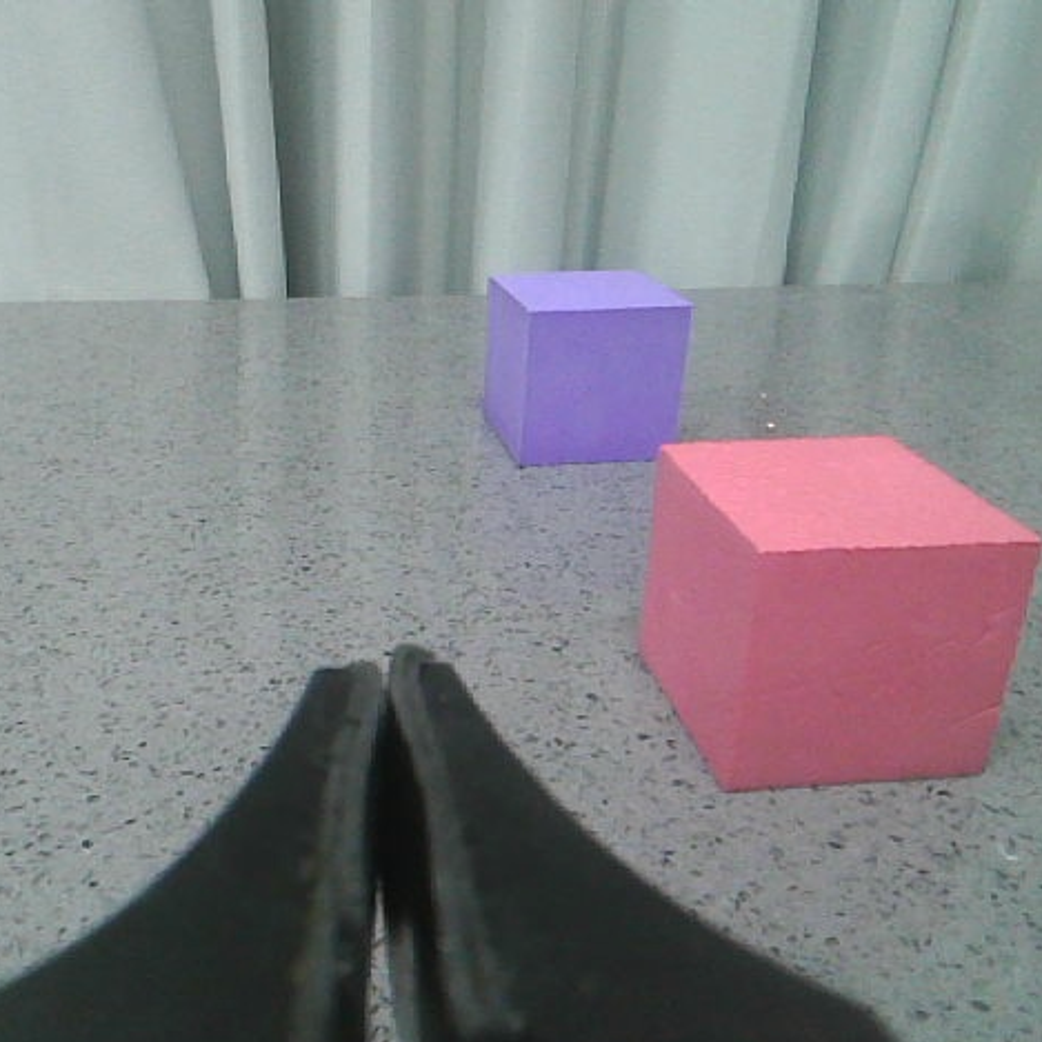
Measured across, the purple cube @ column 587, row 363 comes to 8.0 centimetres.
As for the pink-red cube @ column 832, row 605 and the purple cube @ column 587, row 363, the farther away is the purple cube.
